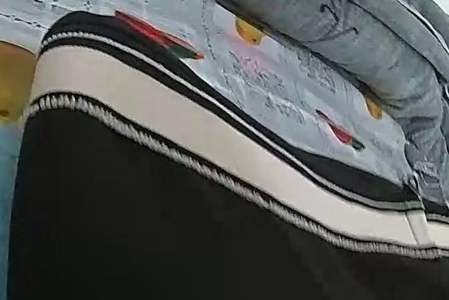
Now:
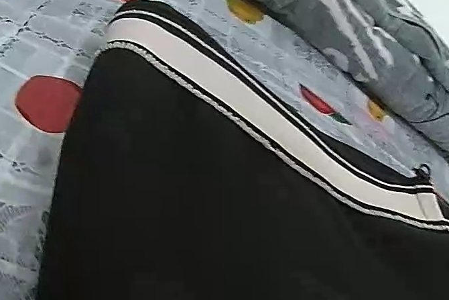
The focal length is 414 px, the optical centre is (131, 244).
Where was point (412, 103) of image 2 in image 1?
[301, 17]
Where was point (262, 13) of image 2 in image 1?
out of view
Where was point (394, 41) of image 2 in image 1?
out of view
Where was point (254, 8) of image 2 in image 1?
out of view
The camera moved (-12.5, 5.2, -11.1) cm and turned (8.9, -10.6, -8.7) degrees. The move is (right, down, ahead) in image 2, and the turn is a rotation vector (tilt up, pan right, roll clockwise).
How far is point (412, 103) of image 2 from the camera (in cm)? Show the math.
Same point in image 1: (301, 17)
Lens distortion: too large to triangulate
Depth by eye ~ 47.7 cm
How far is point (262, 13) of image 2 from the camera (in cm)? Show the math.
Same point in image 1: out of view, so can't triangulate
Depth by eye ~ 45.4 cm
